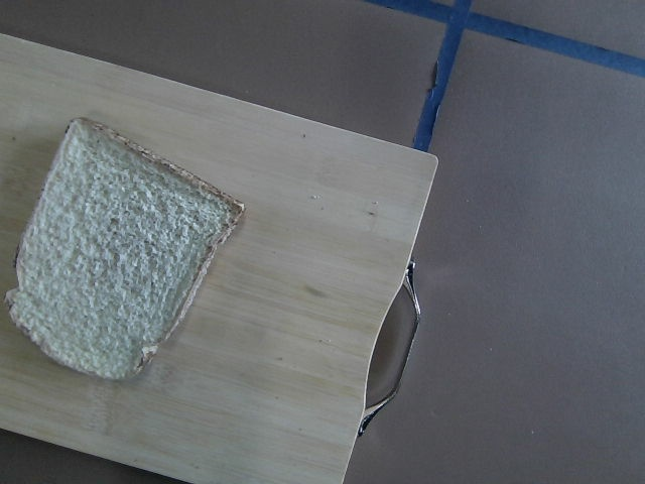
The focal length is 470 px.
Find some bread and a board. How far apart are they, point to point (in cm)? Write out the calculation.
Bread: at (116, 262), depth ≈ 28.2 cm
Board: at (303, 304), depth ≈ 28.7 cm
Offset across the image ≈ 11.7 cm
Depth offset = 28.7 − 28.2 = 0.5 cm
Total distance = √(offset across the image² + depth offset²) = √(11.7² + 0.5²) = 11.7 cm
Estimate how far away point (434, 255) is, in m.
0.29
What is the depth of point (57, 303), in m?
0.29
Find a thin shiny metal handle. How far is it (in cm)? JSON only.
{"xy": [415, 318], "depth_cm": 29.9}
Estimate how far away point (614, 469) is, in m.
0.31
